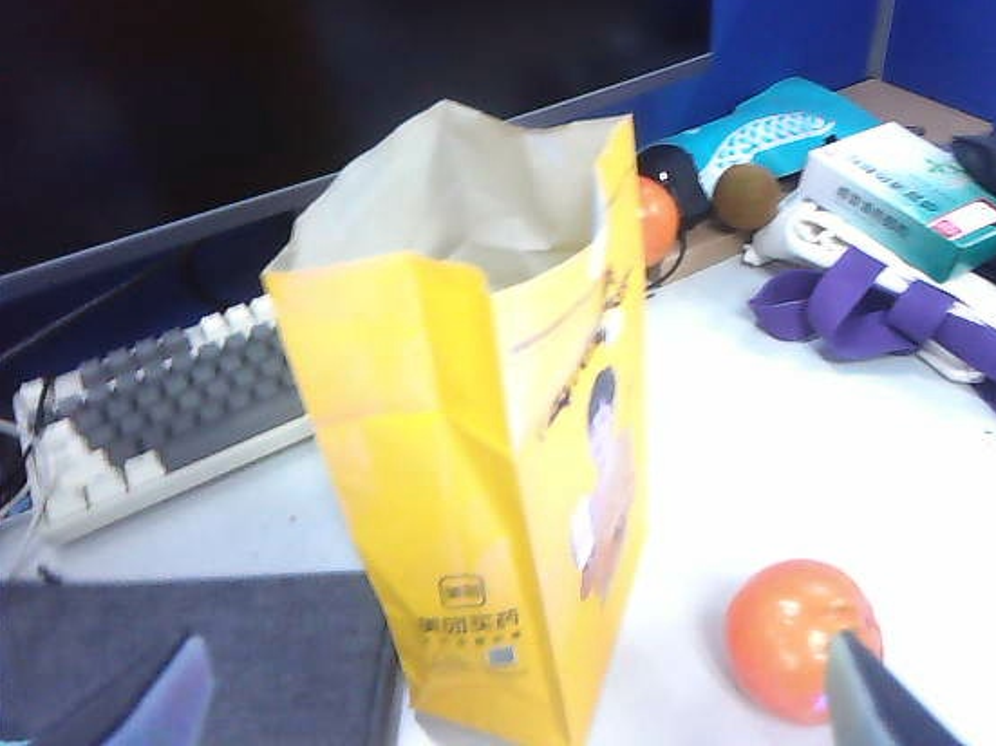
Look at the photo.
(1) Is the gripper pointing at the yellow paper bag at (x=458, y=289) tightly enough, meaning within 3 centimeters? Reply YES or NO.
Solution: NO
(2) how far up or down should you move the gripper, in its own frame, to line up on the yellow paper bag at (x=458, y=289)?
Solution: 4.2 centimeters down
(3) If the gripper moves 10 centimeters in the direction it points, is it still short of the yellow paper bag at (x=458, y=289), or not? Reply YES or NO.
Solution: YES
